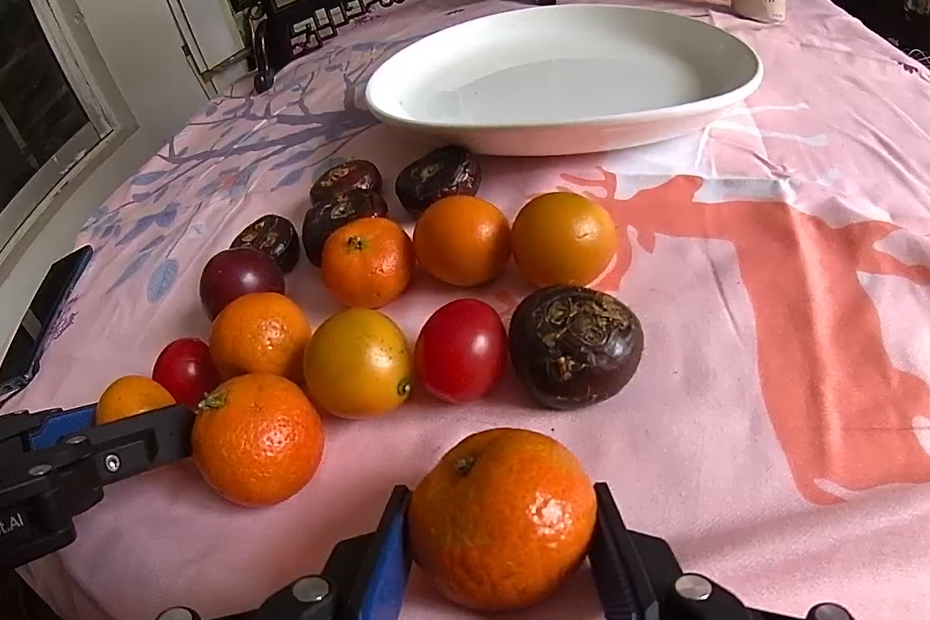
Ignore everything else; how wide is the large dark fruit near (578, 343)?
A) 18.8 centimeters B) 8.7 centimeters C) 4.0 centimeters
C
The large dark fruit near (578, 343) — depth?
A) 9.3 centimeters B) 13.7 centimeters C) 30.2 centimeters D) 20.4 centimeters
B
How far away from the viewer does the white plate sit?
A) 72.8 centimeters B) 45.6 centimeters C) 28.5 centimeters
C
